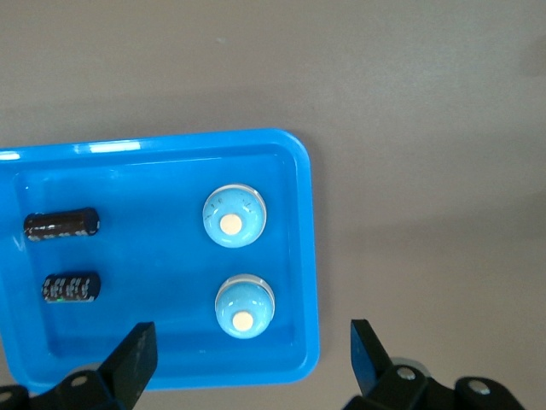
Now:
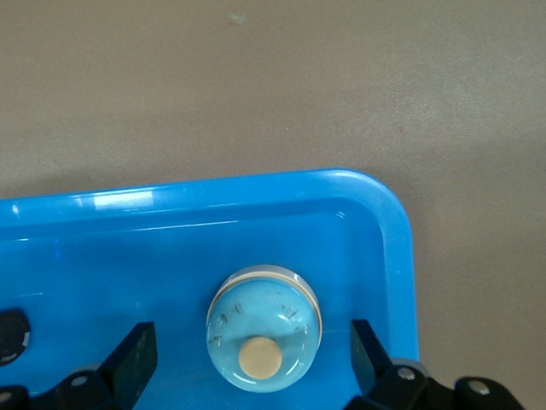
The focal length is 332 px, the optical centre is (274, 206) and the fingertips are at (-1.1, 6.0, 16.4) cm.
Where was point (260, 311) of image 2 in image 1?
[231, 202]
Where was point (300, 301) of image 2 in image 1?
[252, 198]
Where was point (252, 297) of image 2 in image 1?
[227, 195]
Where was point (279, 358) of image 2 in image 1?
[240, 224]
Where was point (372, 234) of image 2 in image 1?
[291, 164]
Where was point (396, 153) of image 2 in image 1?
[309, 121]
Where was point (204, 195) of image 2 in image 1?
[201, 141]
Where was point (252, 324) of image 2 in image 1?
[227, 208]
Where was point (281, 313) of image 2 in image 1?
[242, 204]
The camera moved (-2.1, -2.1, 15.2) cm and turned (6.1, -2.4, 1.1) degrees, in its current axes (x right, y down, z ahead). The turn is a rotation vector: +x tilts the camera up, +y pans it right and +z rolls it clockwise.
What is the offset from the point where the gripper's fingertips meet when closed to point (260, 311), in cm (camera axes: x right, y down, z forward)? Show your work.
In image 1: (231, 202)
Lens distortion: small
Without the rotation = (231, 202) rotated by (-6.1, 2.4, -1.1) degrees = (245, 238)
Parallax in y = 238 - 311 = -73 px
Pixels from centre = 238 - 206 = 32 px
Depth = (focal length * move down - pixels from centre * move ahead) / parallax = (332 * (-2.1) - 32 * 15.2) / (-73) = (-697.2 - 486.4) / (-73) = -1183.6 / (-73) = 16.2 cm
Right of the camera = (x - centre x) * depth / focal length = (260 - 274) * 16.2 / 332 = -0.7 cm
Down from the camera = (y - centre y) * depth / focal length = (311 - 206) * 16.2 / 332 = 5.1 cm
Offset = (right, down, depth) - fingertips = (-0.7, 5.1, 16.2) - (-1.1, 6.0, 16.4) = (0.4, -0.9, -0.2) cm
If I closed now, would that point be between the fingertips? yes
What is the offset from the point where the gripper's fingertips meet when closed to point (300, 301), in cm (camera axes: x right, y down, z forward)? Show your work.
In image 1: (252, 198)
Lens distortion: small
Without the rotation = (252, 198) rotated by (-6.1, 2.4, -1.1) degrees = (266, 234)
Parallax in y = 234 - 301 = -67 px
Pixels from centre = 234 - 206 = 28 px
Depth = (focal length * move down - pixels from centre * move ahead) / parallax = (332 * (-2.1) - 28 * 15.2) / (-67) = (-697.2 - 425.6) / (-67) = -1122.8 / (-67) = 16.8 cm
Right of the camera = (x - centre x) * depth / focal length = (300 - 274) * 16.8 / 332 = 1.3 cm
Down from the camera = (y - centre y) * depth / focal length = (301 - 206) * 16.8 / 332 = 4.8 cm
Offset = (right, down, depth) - fingertips = (1.3, 4.8, 16.8) - (-1.1, 6.0, 16.4) = (2.4, -1.2, 0.4) cm
If I closed now, would that point be between the fingertips? maybe
